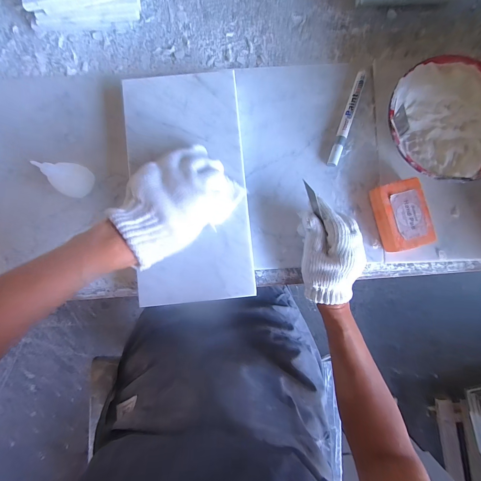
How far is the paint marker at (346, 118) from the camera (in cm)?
37.6
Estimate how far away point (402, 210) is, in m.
0.345
